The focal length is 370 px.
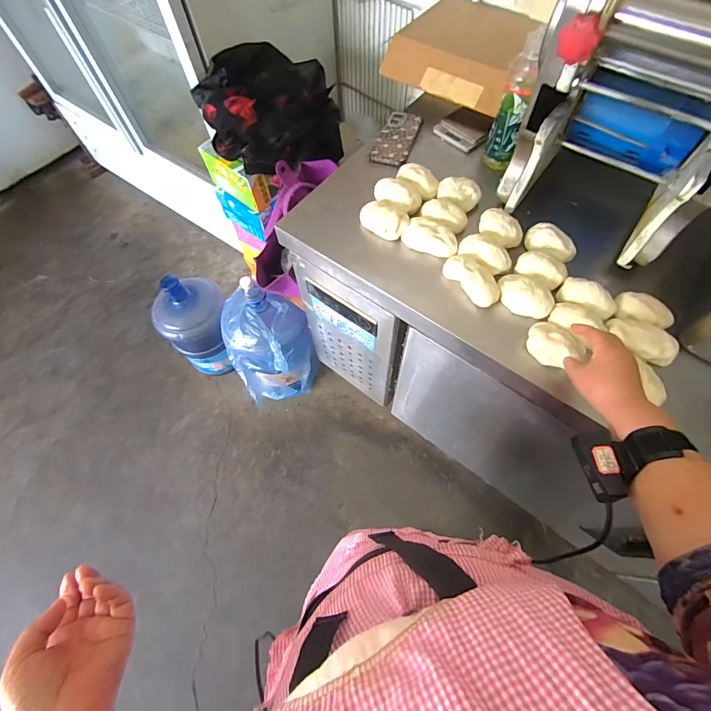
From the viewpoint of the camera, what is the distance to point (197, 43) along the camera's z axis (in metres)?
0.898

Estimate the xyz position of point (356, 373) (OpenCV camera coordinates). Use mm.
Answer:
(2, 55, 1135)

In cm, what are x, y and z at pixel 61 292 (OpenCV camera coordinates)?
(-134.1, -28.6, 169.5)

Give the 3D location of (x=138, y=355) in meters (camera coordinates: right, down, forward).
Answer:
(-0.896, 0.001, 1.533)

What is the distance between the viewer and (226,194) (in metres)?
1.112

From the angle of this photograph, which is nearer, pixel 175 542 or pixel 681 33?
pixel 681 33

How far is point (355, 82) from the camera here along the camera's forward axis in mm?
1275

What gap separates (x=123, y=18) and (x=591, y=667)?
8.655ft

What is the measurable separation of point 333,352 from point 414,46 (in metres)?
0.769

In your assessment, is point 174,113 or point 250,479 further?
point 174,113

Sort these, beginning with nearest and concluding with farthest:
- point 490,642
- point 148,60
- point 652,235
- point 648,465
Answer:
point 490,642 < point 648,465 < point 652,235 < point 148,60

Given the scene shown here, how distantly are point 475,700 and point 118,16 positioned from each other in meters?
2.618

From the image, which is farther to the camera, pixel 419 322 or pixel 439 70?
pixel 439 70

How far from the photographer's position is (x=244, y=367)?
121.6 centimetres

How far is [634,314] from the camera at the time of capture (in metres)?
0.592

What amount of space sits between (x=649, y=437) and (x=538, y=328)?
245mm

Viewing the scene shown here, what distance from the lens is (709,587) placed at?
0.284 metres

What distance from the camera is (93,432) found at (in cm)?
136.7

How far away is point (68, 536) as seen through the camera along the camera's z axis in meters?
1.264

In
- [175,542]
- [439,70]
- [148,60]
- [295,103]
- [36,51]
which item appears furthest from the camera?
[148,60]

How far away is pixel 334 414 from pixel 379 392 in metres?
0.289

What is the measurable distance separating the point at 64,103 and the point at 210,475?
1850 mm

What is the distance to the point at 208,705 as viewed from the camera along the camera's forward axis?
1.024 metres
